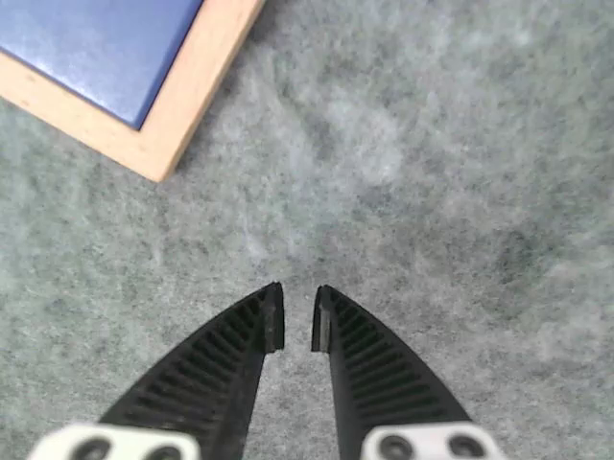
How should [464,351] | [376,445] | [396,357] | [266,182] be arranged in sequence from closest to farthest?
[376,445]
[396,357]
[266,182]
[464,351]

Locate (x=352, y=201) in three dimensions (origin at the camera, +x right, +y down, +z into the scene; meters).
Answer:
(0.010, -0.008, 0.123)

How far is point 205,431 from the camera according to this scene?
3.07 inches

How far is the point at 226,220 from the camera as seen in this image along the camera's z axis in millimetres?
125

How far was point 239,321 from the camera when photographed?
0.109 metres

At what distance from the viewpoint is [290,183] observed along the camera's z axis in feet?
0.396

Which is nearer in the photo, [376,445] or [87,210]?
[376,445]

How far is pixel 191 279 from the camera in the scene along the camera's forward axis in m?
0.131

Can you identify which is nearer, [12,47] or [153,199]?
[12,47]

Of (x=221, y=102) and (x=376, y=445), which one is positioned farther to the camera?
(x=221, y=102)

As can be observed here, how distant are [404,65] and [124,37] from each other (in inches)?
2.64

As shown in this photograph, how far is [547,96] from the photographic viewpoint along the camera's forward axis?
11.4 centimetres

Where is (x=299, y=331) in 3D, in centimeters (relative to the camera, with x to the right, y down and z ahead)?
(-0.5, 3.2, 13.8)

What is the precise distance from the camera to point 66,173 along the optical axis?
119 mm

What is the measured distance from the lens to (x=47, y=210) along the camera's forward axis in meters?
0.123

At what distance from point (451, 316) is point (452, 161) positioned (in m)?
0.050

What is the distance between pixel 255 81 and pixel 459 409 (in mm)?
89

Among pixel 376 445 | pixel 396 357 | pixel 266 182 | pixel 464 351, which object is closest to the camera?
pixel 376 445

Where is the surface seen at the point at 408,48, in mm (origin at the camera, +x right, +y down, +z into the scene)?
(23, -46, 109)

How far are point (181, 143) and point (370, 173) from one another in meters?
0.051

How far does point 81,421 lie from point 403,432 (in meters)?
0.127

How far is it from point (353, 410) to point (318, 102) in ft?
0.245

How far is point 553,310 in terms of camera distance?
0.137 m
